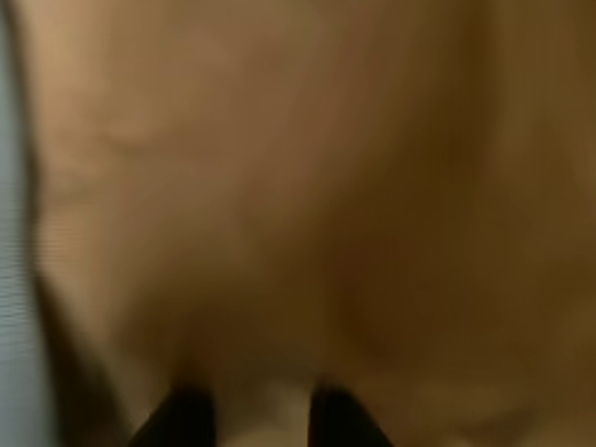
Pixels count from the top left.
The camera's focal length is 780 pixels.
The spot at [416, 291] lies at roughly 125 mm from the camera.
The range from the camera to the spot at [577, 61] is 109 mm.
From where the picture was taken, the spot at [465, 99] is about 113 mm away.
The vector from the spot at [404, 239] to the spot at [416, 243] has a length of 2 mm.
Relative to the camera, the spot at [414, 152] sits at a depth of 117 mm.
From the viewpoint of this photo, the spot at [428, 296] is 125 mm away.
